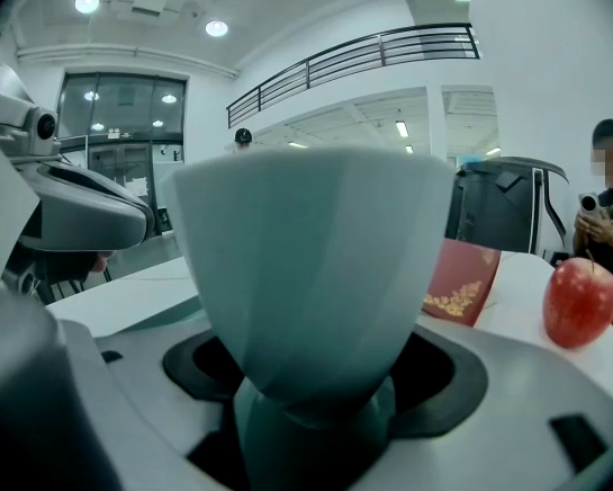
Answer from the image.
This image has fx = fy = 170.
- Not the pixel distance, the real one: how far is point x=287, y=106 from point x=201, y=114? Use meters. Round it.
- Estimated: 3.04 meters.
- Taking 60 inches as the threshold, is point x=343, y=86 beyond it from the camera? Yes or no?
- Yes.
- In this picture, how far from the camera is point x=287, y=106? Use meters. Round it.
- Roughly 2.93 meters from the viewpoint.
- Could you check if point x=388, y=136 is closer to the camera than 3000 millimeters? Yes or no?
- No.
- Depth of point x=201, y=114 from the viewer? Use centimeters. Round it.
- I'd say 381 centimeters.
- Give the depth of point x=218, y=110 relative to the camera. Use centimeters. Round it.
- 411 centimeters or so.
